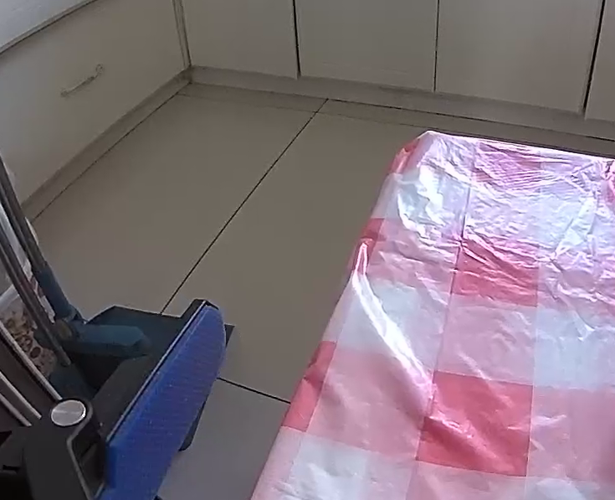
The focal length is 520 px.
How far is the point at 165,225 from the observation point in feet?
3.513

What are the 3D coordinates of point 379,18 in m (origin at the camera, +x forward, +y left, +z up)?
(1.128, -0.158, 0.546)

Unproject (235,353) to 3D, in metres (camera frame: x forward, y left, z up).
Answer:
(0.828, 0.121, -0.170)

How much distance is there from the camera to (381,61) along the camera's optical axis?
120.9 cm

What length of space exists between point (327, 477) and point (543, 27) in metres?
1.070

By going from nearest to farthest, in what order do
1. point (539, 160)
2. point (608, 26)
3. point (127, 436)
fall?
point (127, 436)
point (539, 160)
point (608, 26)

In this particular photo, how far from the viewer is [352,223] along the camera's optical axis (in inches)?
40.07

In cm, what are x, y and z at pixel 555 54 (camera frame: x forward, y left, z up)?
(99.7, -54.9, 43.2)

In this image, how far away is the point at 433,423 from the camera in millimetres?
250

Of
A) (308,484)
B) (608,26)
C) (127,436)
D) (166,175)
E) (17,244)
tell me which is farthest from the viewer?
(166,175)

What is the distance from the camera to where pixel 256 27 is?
128.3 centimetres

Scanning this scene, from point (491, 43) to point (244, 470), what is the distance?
1004 millimetres

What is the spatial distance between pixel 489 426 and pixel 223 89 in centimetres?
139.4

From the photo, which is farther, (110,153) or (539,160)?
(110,153)

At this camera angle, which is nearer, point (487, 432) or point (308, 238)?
point (487, 432)

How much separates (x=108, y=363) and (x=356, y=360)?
412 mm

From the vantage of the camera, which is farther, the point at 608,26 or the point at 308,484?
the point at 608,26

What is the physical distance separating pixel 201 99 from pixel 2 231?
3.526 ft

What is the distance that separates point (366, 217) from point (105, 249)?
0.554 metres

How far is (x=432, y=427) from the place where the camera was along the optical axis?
248 mm

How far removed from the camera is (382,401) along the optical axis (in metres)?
0.263

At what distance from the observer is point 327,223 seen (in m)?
1.027

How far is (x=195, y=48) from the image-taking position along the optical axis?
1.413 meters
